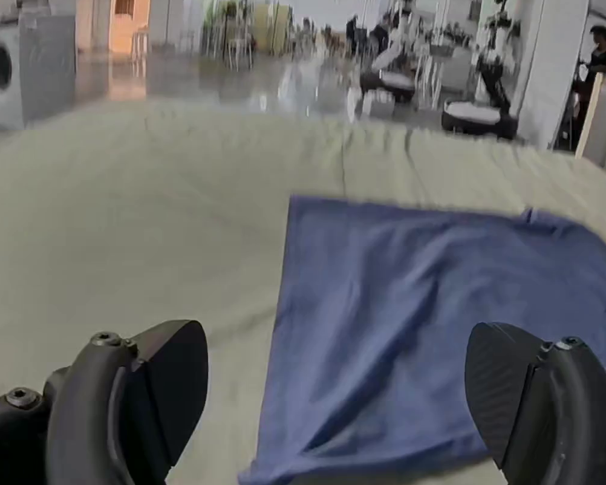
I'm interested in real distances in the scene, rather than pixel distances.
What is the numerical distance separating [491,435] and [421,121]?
3.639 meters

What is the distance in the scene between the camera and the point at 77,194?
514 millimetres

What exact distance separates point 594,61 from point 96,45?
894.1cm

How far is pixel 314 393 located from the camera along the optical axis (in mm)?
294

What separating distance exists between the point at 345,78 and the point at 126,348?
577.3cm

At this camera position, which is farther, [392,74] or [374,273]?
[392,74]

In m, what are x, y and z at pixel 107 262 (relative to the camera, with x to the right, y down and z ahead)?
(-0.246, 0.035, 0.397)

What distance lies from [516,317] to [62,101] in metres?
2.935

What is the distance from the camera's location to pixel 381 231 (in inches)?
20.57

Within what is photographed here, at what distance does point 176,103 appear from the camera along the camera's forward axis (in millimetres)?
1072

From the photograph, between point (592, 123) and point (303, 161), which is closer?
point (303, 161)

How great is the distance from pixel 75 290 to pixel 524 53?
4274 millimetres

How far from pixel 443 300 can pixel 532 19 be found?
13.317 feet

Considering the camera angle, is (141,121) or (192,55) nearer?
(141,121)

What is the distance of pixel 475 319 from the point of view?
38.1cm

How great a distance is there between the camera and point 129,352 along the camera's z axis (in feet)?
0.267

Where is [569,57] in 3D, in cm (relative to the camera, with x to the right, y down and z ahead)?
(226.4, -146.9, 201.1)

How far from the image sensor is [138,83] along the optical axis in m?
3.766

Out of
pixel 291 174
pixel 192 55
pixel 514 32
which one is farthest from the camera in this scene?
pixel 192 55

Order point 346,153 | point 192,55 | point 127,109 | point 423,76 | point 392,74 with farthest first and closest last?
point 192,55 > point 423,76 > point 392,74 > point 127,109 > point 346,153

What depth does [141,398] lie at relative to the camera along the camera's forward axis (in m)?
0.077

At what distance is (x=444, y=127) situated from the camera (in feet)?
9.655

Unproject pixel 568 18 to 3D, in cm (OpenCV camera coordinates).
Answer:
(234.4, -186.6, 194.4)
